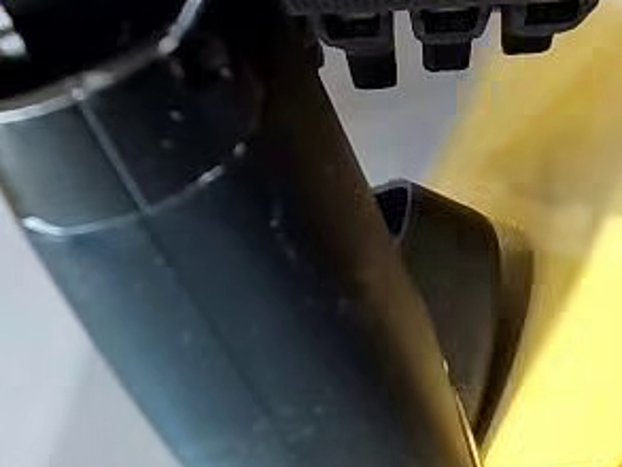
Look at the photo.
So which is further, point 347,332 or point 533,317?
point 533,317
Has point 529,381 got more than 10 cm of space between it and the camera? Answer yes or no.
yes
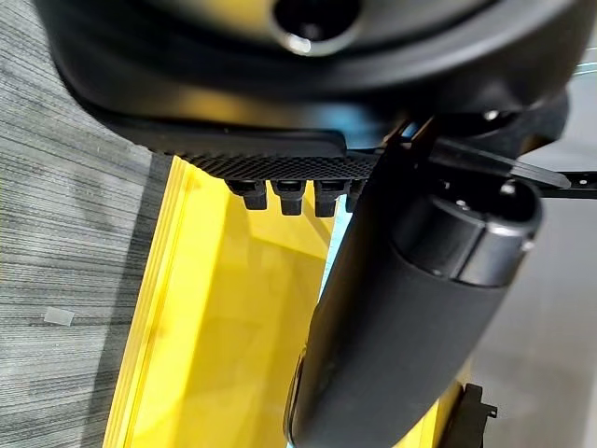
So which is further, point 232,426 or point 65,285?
point 232,426
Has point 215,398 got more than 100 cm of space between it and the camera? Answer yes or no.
no
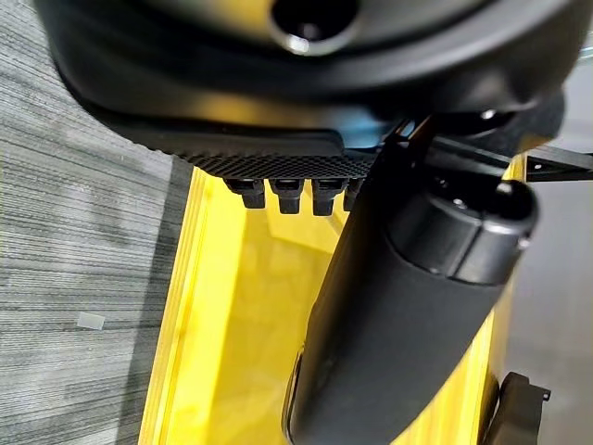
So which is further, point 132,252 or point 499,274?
point 132,252
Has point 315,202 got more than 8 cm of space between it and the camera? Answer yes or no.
yes
